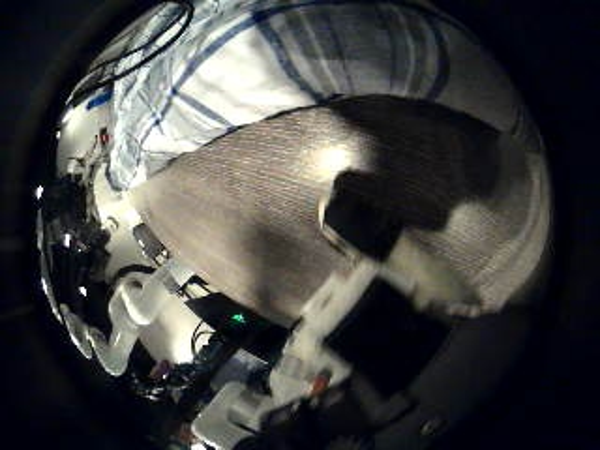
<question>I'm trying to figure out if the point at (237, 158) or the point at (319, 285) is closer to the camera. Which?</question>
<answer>the point at (237, 158)</answer>
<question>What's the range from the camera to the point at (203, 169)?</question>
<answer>approximately 3.5 inches</answer>
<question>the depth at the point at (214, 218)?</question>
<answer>approximately 4.5 inches</answer>
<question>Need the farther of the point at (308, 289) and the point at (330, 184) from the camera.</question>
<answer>the point at (308, 289)</answer>
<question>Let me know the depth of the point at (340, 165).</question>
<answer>approximately 2.2 inches</answer>
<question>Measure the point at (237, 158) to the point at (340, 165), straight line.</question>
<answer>approximately 2.3 inches</answer>
